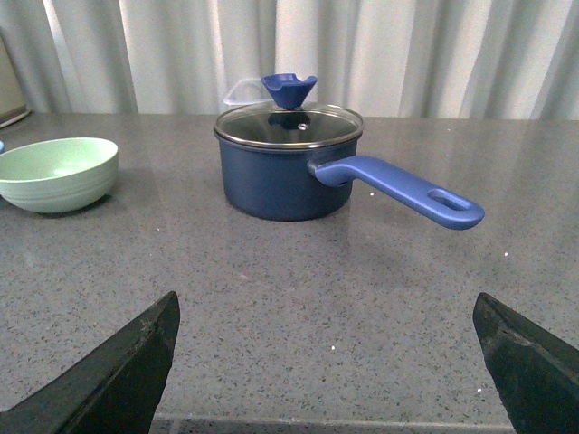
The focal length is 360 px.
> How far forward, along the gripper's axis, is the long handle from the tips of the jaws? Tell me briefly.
Approximately 15.1 cm.
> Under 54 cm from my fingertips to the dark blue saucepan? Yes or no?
yes
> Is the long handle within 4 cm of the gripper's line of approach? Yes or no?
no
